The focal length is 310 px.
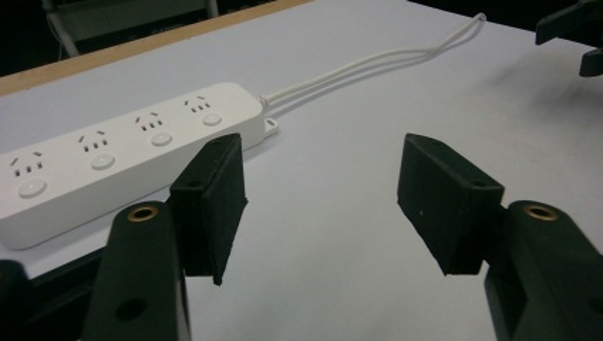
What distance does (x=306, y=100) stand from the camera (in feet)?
1.102

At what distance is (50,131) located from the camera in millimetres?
288

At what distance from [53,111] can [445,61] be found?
1.519ft

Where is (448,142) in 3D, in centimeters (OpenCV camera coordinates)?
(13.7, -2.6, 28.8)

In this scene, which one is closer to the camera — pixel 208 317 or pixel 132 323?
pixel 132 323

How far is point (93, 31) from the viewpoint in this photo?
5.103 ft

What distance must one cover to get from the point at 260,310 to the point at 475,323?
0.400ft

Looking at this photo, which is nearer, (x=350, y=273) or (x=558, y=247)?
(x=558, y=247)

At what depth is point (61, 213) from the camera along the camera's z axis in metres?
0.203

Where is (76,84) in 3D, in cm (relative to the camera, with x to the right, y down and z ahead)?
(-25.8, -9.9, 35.0)

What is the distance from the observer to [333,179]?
25.2 centimetres

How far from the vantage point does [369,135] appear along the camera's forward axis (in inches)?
11.58

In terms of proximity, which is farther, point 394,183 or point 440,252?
point 394,183

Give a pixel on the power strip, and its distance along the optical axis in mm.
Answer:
[121, 149], 226 mm

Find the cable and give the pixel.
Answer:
(366, 61)

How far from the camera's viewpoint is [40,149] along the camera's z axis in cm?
22.4

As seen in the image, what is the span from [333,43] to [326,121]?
194mm

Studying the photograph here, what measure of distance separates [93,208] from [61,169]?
0.033 meters

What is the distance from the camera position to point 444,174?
0.085 metres
